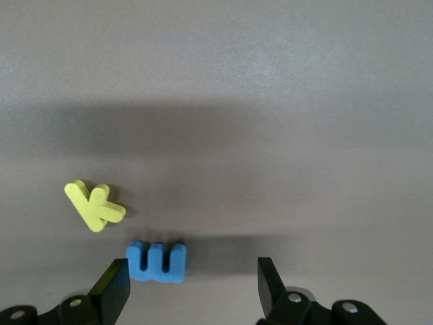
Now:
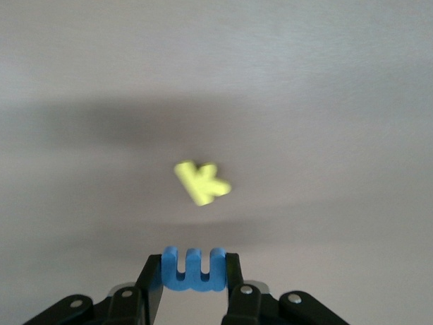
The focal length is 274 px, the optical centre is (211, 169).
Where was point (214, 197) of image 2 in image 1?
[111, 223]
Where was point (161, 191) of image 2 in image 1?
[51, 213]
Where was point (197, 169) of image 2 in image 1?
[90, 191]
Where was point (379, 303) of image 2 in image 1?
out of view
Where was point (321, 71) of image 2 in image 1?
[230, 88]
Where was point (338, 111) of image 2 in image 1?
[251, 135]
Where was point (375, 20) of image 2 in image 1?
[290, 34]
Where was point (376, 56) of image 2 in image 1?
[293, 75]
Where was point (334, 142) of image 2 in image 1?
[248, 170]
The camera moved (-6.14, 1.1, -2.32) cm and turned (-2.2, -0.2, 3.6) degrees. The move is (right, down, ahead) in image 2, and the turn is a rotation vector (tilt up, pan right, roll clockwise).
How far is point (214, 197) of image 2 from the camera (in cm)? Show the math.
Same point in image 1: (111, 223)
Lens distortion: small
Without the rotation = (111, 223) rotated by (2.2, 0.2, -3.6) degrees = (116, 218)
Disparity in x = 116 − 214 = -98 px
Pixels from centre = 116 − 211 = -95 px
Depth = (focal length × move right − pixels from centre × move ahead) / disparity = (274 × (-6.14) − (-95) × (-2.32)) / (-98) = (-1682.36 − 220.4) / (-98) = -1902.76 / (-98) = 19.4 cm
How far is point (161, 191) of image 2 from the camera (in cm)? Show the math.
Same point in image 1: (51, 213)
Lens distortion: small
Without the rotation = (51, 213) rotated by (2.2, 0.2, -3.6) degrees = (56, 212)
Disparity in x = 56 − 161 = -105 px
Pixels from centre = 56 − 211 = -155 px
Depth = (focal length × move right − pixels from centre × move ahead) / disparity = (274 × (-6.14) − (-155) × (-2.32)) / (-105) = (-1682.36 − 359.6) / (-105) = -2041.96 / (-105) = 19.4 cm
